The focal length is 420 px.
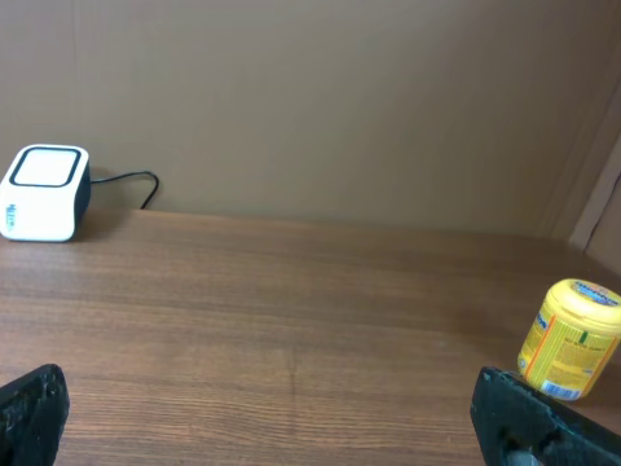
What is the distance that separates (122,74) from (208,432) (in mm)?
465

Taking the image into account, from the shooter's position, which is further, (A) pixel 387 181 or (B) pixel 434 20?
(A) pixel 387 181

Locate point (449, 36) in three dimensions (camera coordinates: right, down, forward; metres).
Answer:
(0.182, -0.260, 0.572)

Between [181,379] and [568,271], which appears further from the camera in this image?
[568,271]

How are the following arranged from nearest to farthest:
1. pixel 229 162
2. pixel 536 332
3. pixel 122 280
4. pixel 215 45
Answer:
pixel 536 332
pixel 122 280
pixel 215 45
pixel 229 162

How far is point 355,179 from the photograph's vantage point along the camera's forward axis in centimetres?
64.4

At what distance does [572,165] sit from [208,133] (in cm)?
55.3

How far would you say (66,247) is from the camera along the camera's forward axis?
0.477 m

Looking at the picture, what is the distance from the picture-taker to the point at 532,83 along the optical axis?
2.016 feet

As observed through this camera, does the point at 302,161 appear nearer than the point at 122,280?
No

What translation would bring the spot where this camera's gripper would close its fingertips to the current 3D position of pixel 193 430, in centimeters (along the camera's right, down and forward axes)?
(-7.4, 10.5, 19.4)

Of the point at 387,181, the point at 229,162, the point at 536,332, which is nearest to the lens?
the point at 536,332

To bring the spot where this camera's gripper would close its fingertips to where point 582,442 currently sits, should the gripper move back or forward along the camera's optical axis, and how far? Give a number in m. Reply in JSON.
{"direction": "back", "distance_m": 0.028}

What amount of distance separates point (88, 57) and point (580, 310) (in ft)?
1.974

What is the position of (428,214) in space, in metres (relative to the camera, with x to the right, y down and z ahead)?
(0.184, -0.030, 0.684)

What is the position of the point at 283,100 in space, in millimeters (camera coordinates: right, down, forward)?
(-38, -184, 579)

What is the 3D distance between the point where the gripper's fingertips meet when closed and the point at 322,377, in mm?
275

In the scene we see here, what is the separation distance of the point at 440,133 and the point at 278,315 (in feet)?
1.237

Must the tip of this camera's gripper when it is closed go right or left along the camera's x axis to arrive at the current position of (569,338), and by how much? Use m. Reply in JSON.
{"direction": "right", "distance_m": 0.211}

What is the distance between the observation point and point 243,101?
572 millimetres

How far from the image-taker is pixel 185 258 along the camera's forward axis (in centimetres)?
49.5

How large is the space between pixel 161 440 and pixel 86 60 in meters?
0.483

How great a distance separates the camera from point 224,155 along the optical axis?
60.1cm

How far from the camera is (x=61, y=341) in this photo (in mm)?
341

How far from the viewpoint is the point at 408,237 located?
636mm

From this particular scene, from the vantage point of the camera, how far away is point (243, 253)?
1.723ft

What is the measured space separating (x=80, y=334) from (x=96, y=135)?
0.326 meters
